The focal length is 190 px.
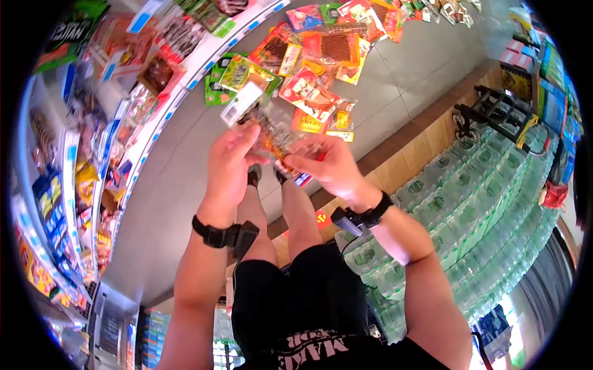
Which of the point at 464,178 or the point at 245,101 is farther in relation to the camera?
the point at 464,178

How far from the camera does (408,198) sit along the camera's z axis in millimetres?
1051

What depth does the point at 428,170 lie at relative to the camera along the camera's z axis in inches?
41.45

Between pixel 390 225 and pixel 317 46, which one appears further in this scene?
pixel 317 46

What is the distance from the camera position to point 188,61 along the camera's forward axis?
0.571 m

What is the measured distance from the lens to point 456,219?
77.9cm

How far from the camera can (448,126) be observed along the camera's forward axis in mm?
936

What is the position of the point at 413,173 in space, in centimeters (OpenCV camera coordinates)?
(74.9, -5.3, 109.8)

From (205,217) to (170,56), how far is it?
2.250ft

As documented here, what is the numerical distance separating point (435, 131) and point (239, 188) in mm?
1183

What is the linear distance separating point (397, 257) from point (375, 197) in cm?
15.7

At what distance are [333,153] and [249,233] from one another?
0.613 ft

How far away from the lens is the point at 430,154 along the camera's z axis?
1.044 metres

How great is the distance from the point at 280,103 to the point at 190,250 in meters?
1.489

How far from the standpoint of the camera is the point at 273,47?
2.293 ft

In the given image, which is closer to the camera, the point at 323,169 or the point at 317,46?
the point at 323,169

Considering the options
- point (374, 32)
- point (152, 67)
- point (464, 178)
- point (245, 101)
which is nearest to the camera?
point (245, 101)

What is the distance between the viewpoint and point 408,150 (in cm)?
98.2

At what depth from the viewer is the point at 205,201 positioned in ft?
0.868

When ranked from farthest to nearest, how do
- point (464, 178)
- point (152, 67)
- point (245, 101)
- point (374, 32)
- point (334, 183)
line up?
point (464, 178) → point (374, 32) → point (152, 67) → point (334, 183) → point (245, 101)

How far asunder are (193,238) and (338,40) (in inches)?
34.36

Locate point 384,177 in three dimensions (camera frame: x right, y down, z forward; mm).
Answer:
(502, -22, 1058)

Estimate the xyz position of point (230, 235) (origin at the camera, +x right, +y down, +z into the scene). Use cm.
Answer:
(-11.6, 9.0, 28.8)
